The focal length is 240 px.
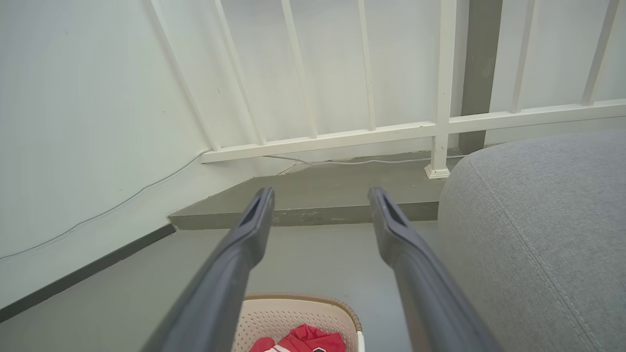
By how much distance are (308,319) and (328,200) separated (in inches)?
15.32

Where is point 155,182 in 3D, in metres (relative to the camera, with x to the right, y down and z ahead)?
(-0.567, 0.022, 0.854)

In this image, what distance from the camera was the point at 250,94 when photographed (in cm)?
76.5

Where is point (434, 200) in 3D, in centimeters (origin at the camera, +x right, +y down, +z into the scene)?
(34.4, 6.9, 67.9)

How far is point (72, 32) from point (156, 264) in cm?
73.3

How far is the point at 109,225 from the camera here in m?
0.817

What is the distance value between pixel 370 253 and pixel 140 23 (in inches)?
37.44

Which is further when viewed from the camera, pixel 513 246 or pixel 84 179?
pixel 84 179

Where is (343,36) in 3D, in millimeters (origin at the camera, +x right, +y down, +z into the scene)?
(105, -479, 814)

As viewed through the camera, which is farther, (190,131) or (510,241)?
(190,131)

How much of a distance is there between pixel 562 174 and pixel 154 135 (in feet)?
3.293

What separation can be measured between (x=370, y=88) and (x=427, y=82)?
11.88 inches

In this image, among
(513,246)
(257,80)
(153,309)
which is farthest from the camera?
(257,80)

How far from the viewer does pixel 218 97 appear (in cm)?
87.7

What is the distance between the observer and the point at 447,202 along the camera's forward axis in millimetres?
432

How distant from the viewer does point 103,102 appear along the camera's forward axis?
0.704 metres

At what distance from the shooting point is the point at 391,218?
0.087m

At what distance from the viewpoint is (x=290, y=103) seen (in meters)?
0.984

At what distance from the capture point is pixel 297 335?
1.502 ft

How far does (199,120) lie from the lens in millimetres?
852

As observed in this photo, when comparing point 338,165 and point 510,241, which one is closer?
point 510,241

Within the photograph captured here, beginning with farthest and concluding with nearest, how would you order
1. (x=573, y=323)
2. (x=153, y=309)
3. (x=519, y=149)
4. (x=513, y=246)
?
1. (x=153, y=309)
2. (x=519, y=149)
3. (x=513, y=246)
4. (x=573, y=323)

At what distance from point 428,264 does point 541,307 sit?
238mm
